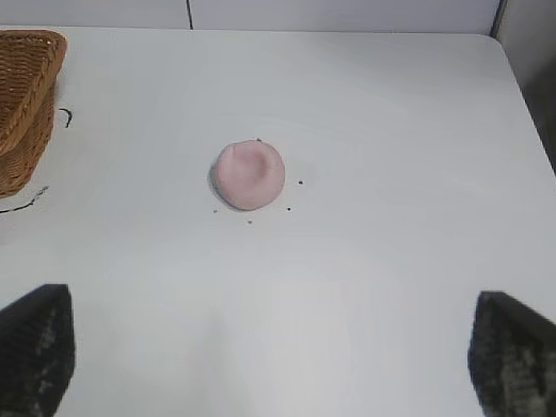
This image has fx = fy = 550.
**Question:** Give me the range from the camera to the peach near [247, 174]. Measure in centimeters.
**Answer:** roughly 49.9 cm

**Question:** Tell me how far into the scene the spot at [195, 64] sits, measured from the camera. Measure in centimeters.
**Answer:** roughly 65.5 cm

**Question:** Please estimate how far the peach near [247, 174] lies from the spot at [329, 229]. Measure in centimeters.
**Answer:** roughly 9.2 cm

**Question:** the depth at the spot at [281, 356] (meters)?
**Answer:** roughly 0.386 m

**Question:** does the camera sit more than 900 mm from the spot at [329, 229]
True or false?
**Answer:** false

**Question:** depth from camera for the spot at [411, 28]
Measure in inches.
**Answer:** roughly 27.8 in

